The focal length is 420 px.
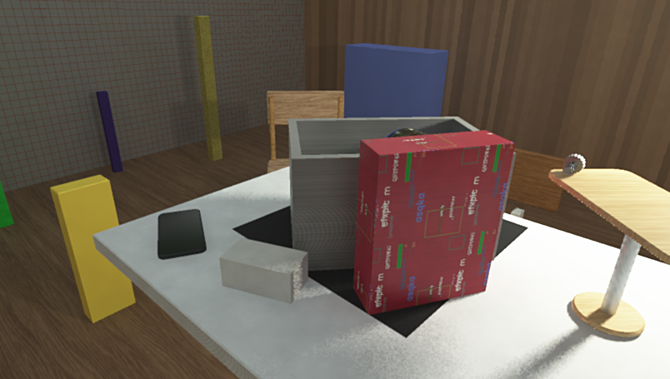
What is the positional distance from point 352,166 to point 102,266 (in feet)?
5.311

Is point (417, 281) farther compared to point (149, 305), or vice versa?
point (149, 305)

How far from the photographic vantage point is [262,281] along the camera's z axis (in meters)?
0.530

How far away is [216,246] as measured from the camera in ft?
2.129

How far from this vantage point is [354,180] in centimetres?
54.5

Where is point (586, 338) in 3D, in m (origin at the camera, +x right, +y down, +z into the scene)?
(0.291, 0.172, 0.483)

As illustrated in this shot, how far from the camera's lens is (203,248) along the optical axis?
24.75 inches

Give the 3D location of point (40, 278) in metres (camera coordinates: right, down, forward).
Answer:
(-1.474, 0.446, 2.078)

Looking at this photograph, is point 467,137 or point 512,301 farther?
point 512,301

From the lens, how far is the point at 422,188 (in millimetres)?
459

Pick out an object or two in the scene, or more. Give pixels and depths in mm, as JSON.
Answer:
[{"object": "phone", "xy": [180, 234], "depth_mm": 663}, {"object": "bolt", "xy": [573, 164], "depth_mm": 526}, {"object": "box", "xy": [427, 216], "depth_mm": 477}, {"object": "block", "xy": [264, 270], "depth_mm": 521}]

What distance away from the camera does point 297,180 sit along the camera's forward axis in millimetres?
535

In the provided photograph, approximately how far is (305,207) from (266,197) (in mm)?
278

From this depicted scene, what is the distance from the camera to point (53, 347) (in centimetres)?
166.9

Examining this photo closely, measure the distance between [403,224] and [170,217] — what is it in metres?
0.435

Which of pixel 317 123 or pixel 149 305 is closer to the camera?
pixel 317 123

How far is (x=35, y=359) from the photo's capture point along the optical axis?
63.54 inches

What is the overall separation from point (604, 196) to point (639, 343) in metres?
0.173
